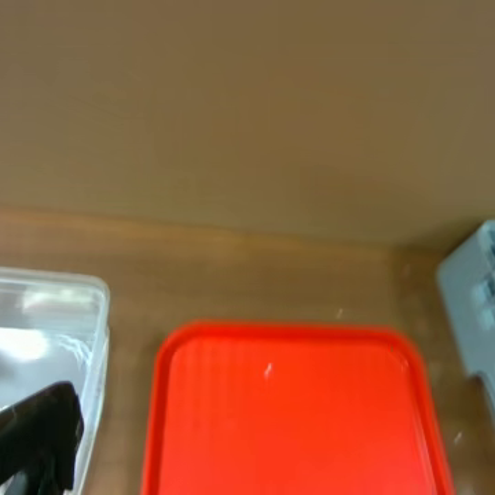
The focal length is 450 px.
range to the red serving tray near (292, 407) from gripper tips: 0.40m
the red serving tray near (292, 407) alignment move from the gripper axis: left 0.01m; down 0.28m
